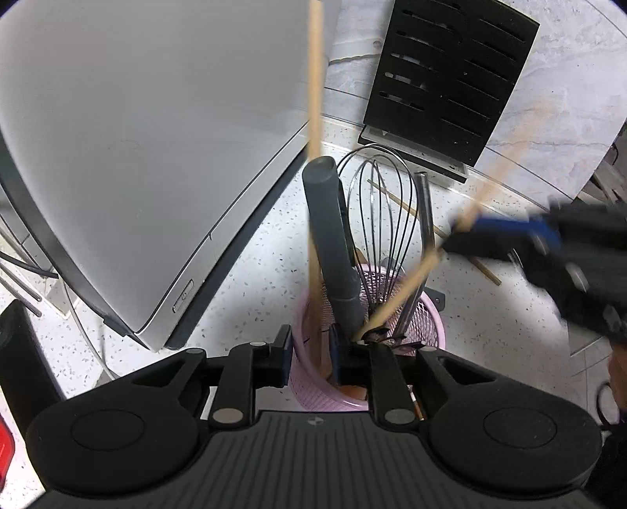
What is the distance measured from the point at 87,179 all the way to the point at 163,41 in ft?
0.22

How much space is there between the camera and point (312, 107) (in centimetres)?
33.1

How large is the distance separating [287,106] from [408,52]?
0.16 meters

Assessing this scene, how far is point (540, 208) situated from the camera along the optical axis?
0.37m

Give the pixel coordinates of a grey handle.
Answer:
(329, 235)

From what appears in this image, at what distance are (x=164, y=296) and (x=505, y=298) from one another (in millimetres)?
357

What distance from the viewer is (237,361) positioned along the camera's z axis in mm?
90

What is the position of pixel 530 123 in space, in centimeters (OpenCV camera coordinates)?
(30.3, -19.4, 28.9)

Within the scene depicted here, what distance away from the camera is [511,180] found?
0.37 metres

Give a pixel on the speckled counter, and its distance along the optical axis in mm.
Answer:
[251, 275], 273 mm

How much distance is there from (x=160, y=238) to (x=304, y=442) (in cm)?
14.4

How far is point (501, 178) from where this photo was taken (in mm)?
374

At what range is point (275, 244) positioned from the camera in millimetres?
299

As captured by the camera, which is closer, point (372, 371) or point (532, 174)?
point (372, 371)

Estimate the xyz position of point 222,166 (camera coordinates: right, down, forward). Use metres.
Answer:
(-0.066, -0.068, 0.193)

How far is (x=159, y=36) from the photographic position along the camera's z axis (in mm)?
81

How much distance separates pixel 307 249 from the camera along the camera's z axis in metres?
0.30

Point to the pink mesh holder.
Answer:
(427, 325)

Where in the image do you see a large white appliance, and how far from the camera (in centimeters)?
[156,129], 11.2 centimeters

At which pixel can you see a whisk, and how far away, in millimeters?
(386, 208), 358 millimeters

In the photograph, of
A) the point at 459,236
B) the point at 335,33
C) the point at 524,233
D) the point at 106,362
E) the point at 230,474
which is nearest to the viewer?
the point at 230,474

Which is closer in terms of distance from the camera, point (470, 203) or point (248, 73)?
point (248, 73)
